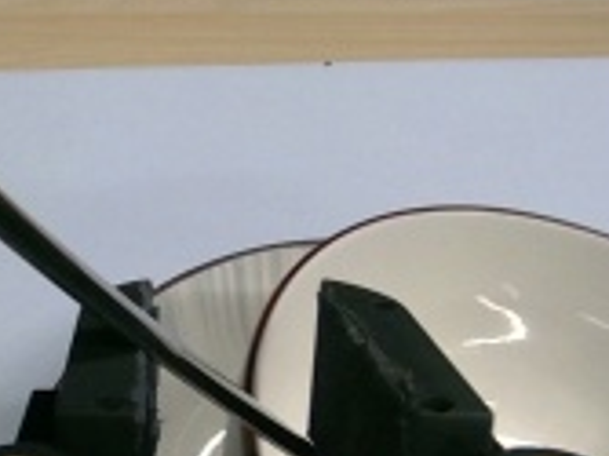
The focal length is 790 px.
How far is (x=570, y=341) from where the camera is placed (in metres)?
0.168

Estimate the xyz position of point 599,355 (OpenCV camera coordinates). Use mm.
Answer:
(58, 26, 168)

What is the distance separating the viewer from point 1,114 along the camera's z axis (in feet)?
0.859

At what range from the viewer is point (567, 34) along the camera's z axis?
465mm

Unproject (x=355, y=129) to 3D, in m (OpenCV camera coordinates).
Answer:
(0.018, -0.036, 0.310)

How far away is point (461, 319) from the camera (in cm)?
16.5

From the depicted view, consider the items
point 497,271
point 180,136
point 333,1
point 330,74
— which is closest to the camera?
point 497,271

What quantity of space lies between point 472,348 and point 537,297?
0.63 inches

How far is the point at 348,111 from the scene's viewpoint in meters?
0.318

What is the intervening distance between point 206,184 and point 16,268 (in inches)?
2.91

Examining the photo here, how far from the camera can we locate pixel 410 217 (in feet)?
0.506

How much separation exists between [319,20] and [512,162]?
13.5 cm

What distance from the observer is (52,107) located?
0.894 feet

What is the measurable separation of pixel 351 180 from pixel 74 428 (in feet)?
0.719

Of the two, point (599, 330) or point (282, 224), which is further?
point (282, 224)

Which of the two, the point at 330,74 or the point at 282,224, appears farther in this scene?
the point at 330,74

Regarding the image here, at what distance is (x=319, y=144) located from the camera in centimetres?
29.7

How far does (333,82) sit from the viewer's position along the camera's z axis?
0.331 metres

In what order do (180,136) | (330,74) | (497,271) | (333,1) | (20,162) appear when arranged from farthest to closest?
(333,1)
(330,74)
(180,136)
(20,162)
(497,271)

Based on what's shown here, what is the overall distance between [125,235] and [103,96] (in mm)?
70

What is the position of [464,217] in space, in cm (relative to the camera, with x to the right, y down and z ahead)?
(3.0, -0.2, 16.0)

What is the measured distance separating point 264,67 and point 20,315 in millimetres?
160
